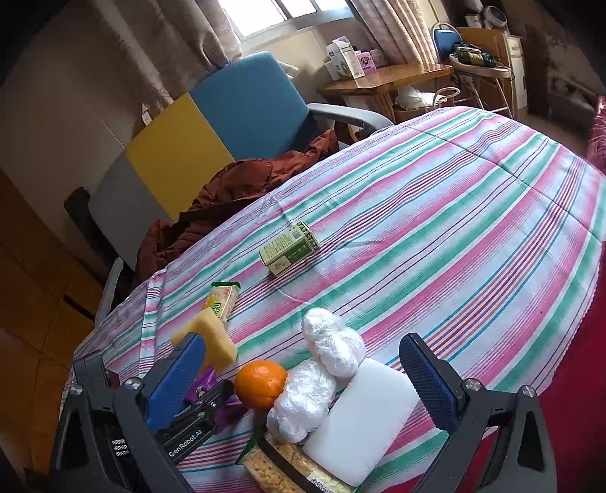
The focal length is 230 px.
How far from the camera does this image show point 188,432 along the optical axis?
0.405 ft

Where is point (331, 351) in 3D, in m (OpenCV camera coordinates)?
(0.024, 0.068, 0.176)

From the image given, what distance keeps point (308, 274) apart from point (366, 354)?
0.126 m

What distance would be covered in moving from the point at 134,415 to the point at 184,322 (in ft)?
1.049

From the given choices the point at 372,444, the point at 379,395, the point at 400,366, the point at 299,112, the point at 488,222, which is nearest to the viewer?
the point at 372,444

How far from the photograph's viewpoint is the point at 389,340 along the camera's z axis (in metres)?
0.194

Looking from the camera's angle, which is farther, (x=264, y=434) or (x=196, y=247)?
(x=196, y=247)

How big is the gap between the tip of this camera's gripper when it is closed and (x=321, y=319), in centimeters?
7.2

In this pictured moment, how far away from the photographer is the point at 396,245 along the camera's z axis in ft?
0.833

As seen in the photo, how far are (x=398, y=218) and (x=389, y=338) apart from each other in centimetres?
15.5

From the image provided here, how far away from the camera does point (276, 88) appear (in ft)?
2.448

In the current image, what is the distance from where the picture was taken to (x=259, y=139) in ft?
2.739

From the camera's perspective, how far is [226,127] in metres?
0.780

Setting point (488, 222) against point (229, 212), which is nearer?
point (488, 222)

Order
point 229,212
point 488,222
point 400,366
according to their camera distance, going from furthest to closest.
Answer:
point 229,212 > point 488,222 > point 400,366

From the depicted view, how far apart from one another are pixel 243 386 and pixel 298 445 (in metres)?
0.071

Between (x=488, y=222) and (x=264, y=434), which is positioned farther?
(x=488, y=222)

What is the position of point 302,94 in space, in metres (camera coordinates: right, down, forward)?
(0.003, -0.924, 1.018)

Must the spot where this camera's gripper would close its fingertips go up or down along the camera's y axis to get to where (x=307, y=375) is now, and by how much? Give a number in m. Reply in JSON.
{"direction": "down", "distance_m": 0.050}

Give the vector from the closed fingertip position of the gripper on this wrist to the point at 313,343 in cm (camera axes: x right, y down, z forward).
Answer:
(0.8, 3.0, 6.2)

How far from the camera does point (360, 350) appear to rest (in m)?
0.181

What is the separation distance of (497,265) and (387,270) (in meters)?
0.126

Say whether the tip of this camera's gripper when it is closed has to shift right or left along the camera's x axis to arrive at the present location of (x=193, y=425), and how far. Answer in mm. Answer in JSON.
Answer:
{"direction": "left", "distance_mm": 82}

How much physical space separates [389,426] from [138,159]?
1144mm

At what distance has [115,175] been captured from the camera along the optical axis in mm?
751

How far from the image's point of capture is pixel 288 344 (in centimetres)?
24.0

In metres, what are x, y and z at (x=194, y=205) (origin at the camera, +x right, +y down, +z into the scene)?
(-0.287, -0.162, 0.565)
